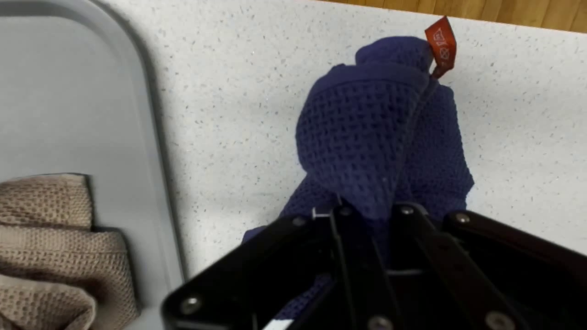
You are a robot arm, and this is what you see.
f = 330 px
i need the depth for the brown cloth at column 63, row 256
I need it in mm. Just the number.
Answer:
255
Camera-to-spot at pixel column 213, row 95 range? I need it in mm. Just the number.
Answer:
258
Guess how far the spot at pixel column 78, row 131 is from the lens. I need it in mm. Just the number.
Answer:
252
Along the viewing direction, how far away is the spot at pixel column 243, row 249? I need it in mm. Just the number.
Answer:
105
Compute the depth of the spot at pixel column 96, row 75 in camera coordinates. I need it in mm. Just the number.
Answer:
238
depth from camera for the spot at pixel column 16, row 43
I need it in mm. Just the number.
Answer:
223
